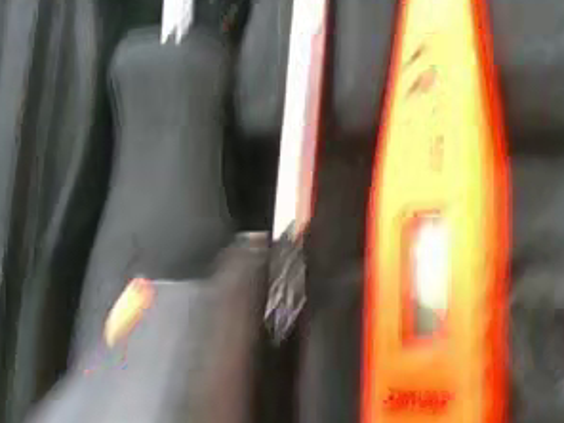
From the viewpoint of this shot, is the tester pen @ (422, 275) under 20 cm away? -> yes
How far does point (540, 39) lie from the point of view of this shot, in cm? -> I'd say 10.6 cm.
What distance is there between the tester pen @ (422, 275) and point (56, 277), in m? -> About 0.055 m, straight-line.
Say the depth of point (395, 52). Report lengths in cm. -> Close to 11.2 cm.
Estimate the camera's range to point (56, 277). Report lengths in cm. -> Looks like 11.6 cm.
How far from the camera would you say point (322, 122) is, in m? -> I'd estimate 0.118 m.
